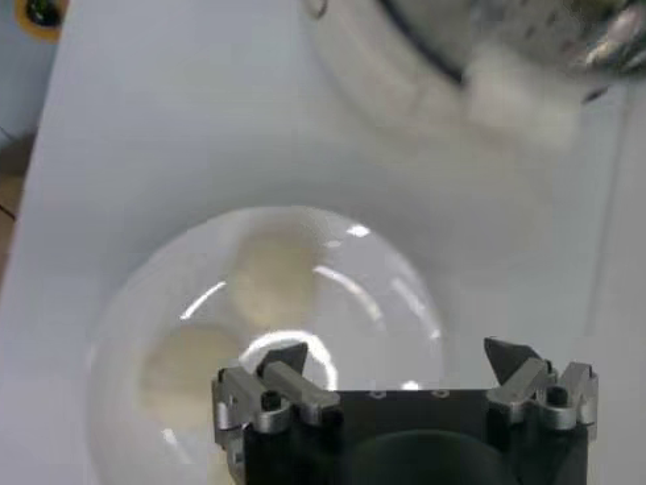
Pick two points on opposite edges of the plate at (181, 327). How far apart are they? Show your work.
Actual size ≈ 29.4 cm
Edge pixels: (87, 412), (409, 262)
Size in pixels = sqrt((409 - 87)^2 + (412 - 262)^2) = 355 px
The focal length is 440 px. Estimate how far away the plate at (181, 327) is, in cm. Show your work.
Depth = focal length * actual size / size in pixels = 440 * 29.4 / 355 = 36.4 cm
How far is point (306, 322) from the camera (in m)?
0.404
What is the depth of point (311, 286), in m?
0.404
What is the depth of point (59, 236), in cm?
33.7
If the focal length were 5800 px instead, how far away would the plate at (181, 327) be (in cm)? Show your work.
Depth = focal length * actual size / size in pixels = 5800 * 29.4 / 355 = 480.3 cm
